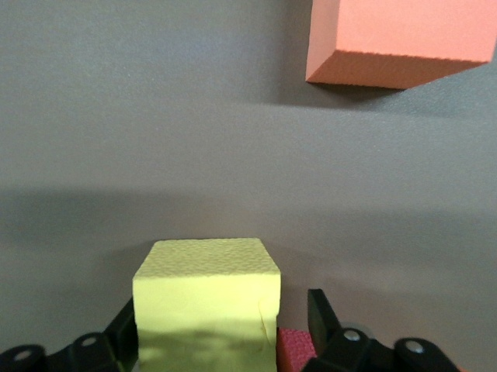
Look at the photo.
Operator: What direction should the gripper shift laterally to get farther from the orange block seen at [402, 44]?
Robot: Left.
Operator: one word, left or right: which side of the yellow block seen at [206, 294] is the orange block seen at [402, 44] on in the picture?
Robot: Right.
